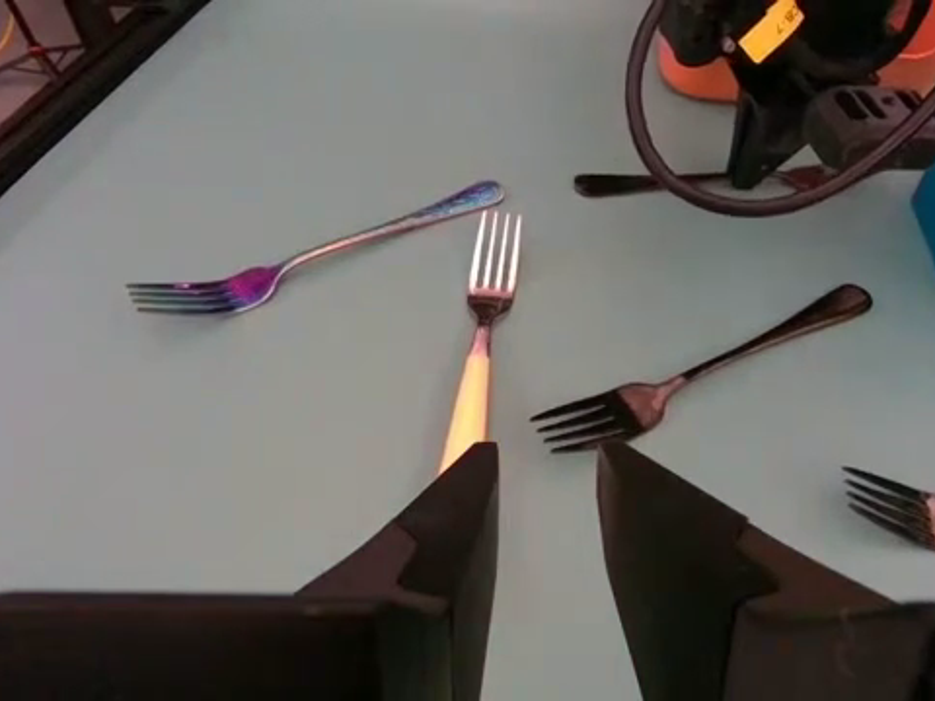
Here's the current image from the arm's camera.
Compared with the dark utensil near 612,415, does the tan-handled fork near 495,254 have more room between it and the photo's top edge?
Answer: no
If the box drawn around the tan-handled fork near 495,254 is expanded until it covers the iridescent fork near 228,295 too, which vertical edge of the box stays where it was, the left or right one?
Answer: right
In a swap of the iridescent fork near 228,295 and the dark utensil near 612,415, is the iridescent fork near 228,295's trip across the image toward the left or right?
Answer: right
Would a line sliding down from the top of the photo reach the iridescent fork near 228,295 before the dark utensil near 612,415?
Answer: yes
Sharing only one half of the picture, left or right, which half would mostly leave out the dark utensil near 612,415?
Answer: left
